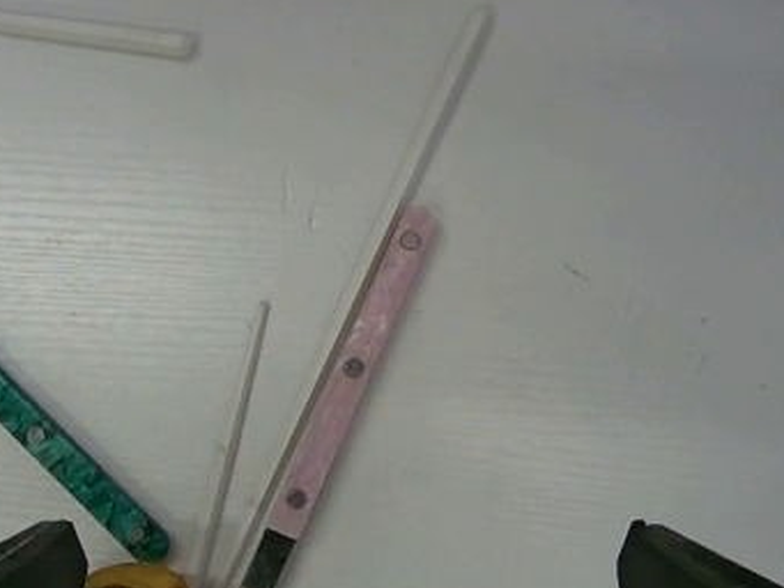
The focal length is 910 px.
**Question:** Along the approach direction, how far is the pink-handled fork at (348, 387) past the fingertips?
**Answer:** approximately 12.1 cm

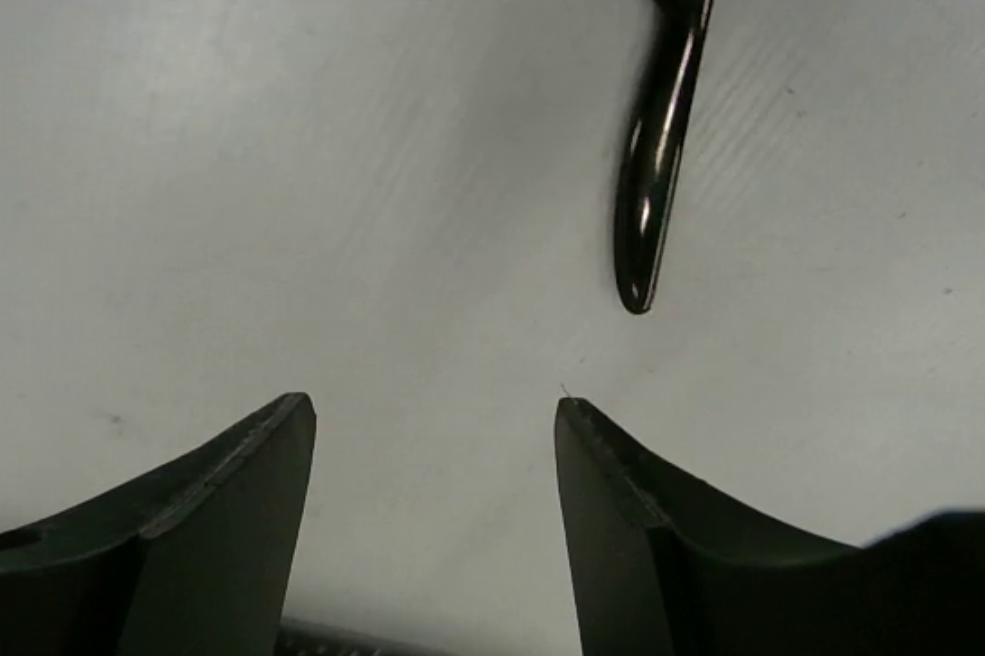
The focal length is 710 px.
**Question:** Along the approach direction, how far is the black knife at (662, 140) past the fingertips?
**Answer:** approximately 8.7 cm

